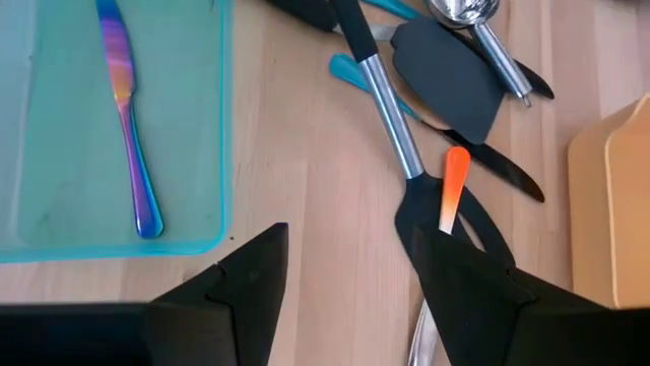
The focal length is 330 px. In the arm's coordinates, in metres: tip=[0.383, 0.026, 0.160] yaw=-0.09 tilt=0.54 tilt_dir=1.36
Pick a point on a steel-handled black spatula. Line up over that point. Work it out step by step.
Steel-handled black spatula: pixel (391, 121)
Spot straight below the gripper: (322, 239)
Gap right in the picture ≈ 0.053 m
Gap up in the picture ≈ 0.093 m
Picture right, in the arm's axes = (cos(yaw), sin(yaw)) = (cos(-0.09), sin(-0.09)) = (0.996, -0.090)
Picture up, in the arm's axes = (-sin(yaw), cos(yaw)) = (0.090, 0.996)
Move = gap right × picture right + gap up × picture up = 0.053 × (0.996, -0.090) + 0.093 × (0.090, 0.996) = (0.061, 0.088) m
Target = tip + move = (0.383, 0.026) + (0.061, 0.088) = (0.444, 0.114) m
Length of the move = √(0.061² + 0.088²) = 0.107 m
Lined up already (within 0.02 m)? 0.107 ≥ 0.02, so no
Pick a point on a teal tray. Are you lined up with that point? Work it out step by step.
Teal tray: pixel (51, 153)
Spot straight below the gripper: (322, 239)
Gap right in the picture ≈ -0.228 m
Gap up in the picture ≈ 0.070 m
Picture right, in the arm's axes = (cos(yaw), sin(yaw)) = (cos(-0.09), sin(-0.09)) = (0.996, -0.090)
Picture up, in the arm's axes = (-sin(yaw), cos(yaw)) = (0.090, 0.996)
Move = gap right × picture right + gap up × picture up = -0.228 × (0.996, -0.090) + 0.070 × (0.090, 0.996) = (-0.221, 0.090) m
Target = tip + move = (0.383, 0.026) + (-0.221, 0.090) = (0.162, 0.116) m
Length of the move = √((-0.221)² + 0.090²) = 0.239 m
Lined up (within 0.02 m)? 0.239 ≥ 0.02, so no
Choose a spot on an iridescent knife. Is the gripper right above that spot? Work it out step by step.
Iridescent knife: pixel (128, 112)
Spot straight below the gripper: (322, 239)
Gap right in the picture ≈ -0.167 m
Gap up in the picture ≈ 0.106 m
Picture right, in the arm's axes = (cos(yaw), sin(yaw)) = (cos(-0.09), sin(-0.09)) = (0.996, -0.090)
Picture up, in the arm's axes = (-sin(yaw), cos(yaw)) = (0.090, 0.996)
Move = gap right × picture right + gap up × picture up = -0.167 × (0.996, -0.090) + 0.106 × (0.090, 0.996) = (-0.157, 0.121) m
Target = tip + move = (0.383, 0.026) + (-0.157, 0.121) = (0.226, 0.147) m
Length of the move = √((-0.157)² + 0.121²) = 0.198 m
Lined up (within 0.02 m)? 0.198 ≥ 0.02, so no
